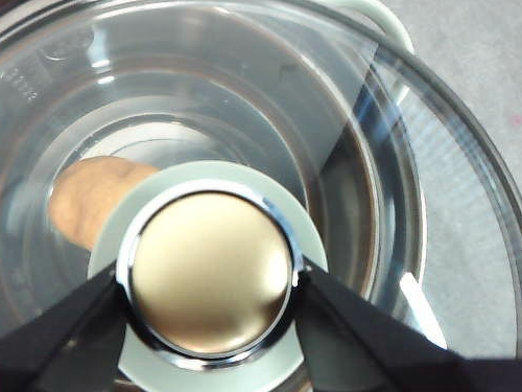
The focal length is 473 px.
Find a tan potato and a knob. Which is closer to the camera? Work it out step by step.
Tan potato: at (90, 198), depth ≈ 20.9 cm
Knob: at (212, 284), depth ≈ 10.9 cm
Depths: 10.9 < 20.9
Closer: knob
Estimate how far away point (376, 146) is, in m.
0.21
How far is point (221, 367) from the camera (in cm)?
10.7
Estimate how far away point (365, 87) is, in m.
0.20
